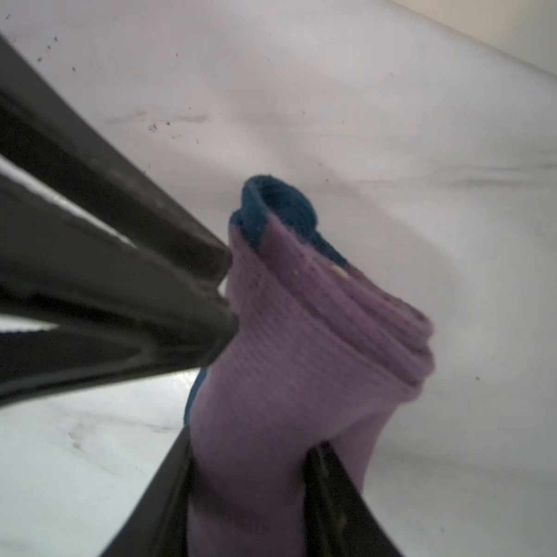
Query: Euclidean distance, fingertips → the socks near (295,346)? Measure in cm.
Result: 4.5cm
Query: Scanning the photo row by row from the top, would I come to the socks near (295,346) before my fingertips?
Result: yes
